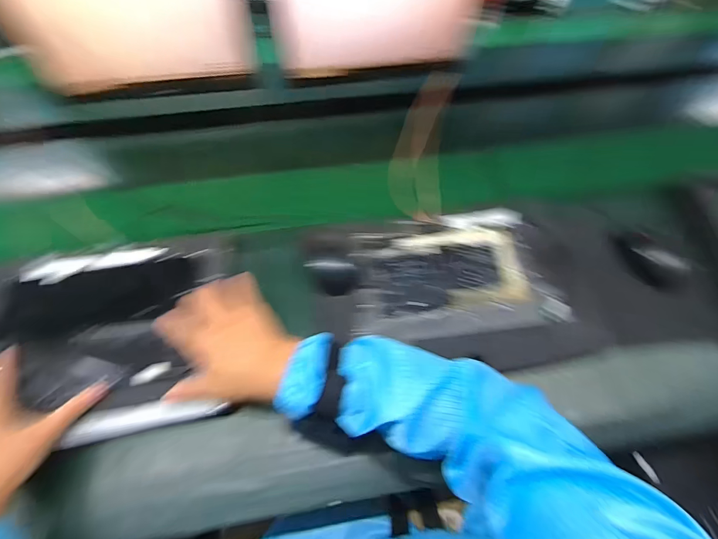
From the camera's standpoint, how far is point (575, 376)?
18.86 inches

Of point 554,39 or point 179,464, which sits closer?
point 179,464

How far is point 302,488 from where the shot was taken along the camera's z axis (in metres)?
0.43

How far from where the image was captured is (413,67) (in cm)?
70.0

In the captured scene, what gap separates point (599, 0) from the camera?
1449mm

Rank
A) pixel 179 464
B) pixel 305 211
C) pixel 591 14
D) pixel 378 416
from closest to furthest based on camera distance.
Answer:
pixel 378 416
pixel 179 464
pixel 305 211
pixel 591 14

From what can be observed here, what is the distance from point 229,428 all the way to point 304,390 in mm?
160

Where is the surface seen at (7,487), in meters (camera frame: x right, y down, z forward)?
(-0.338, 0.209, 0.342)

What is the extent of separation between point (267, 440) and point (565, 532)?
0.32 meters

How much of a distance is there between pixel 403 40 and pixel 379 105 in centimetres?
12.6

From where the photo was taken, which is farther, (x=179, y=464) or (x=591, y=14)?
(x=591, y=14)

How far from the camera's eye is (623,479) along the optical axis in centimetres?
24.8

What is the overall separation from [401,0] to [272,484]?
78.5 cm

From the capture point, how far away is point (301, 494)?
0.42 m

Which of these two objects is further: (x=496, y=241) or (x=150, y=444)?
(x=496, y=241)

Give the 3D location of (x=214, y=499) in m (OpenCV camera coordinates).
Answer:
(-0.161, 0.258, 0.398)

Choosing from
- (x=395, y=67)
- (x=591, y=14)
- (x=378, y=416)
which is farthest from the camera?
(x=591, y=14)

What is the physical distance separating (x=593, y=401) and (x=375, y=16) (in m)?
0.72

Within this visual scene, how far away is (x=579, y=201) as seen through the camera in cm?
55.6

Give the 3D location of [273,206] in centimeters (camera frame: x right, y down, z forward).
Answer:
(-19.0, -13.8, 78.3)

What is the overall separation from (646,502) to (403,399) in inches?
7.02

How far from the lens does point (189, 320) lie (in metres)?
0.41

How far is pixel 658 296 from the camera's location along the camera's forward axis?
565 millimetres
